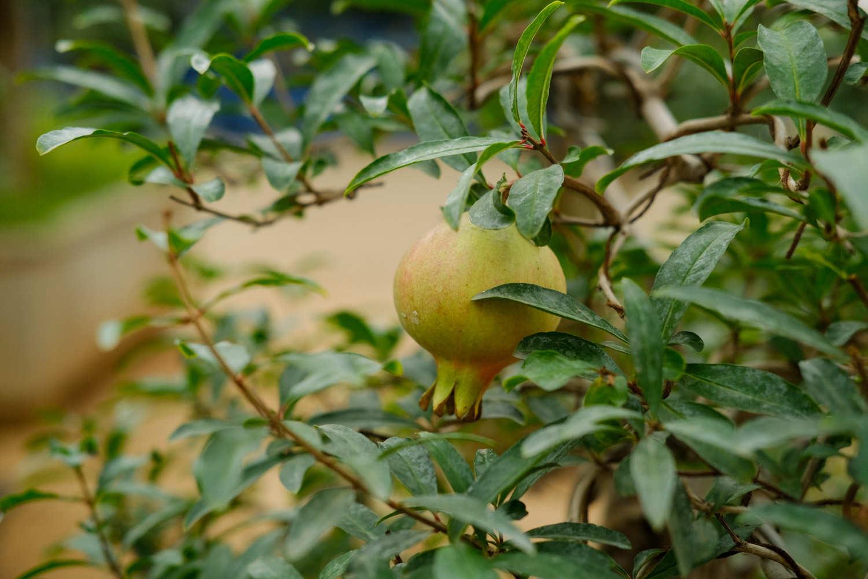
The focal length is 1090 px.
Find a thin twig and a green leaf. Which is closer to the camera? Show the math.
Thin twig: at (267, 410), depth ≈ 44.1 cm
Green leaf: at (702, 147), depth ≈ 39.3 cm
Comparison: 39.3 < 44.1
Closer: green leaf
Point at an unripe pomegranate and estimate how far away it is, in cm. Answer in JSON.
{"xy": [467, 319], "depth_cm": 43.9}
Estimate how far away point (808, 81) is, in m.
0.437
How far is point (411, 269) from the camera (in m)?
0.450
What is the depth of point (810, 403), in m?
0.397
